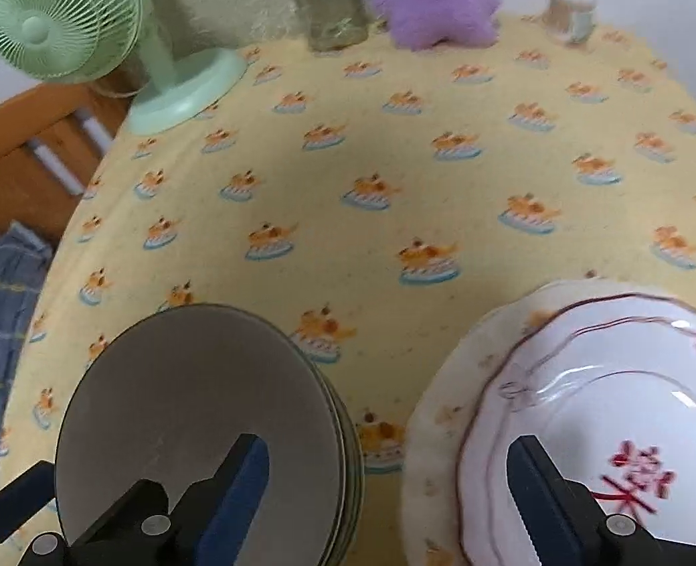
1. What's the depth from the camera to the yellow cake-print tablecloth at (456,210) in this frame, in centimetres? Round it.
28
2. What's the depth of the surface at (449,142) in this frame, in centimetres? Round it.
32
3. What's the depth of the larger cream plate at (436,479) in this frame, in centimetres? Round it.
16
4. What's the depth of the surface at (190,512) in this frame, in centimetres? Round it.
7
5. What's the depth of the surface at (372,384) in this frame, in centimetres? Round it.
23
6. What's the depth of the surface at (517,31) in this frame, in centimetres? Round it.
41
